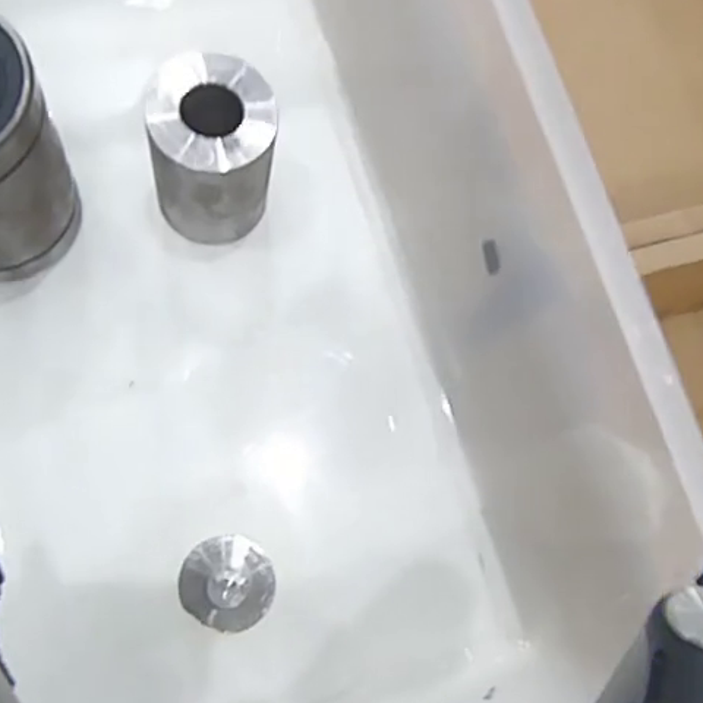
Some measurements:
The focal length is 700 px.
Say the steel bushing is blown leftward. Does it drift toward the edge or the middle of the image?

The edge.

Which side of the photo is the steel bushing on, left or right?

Left.

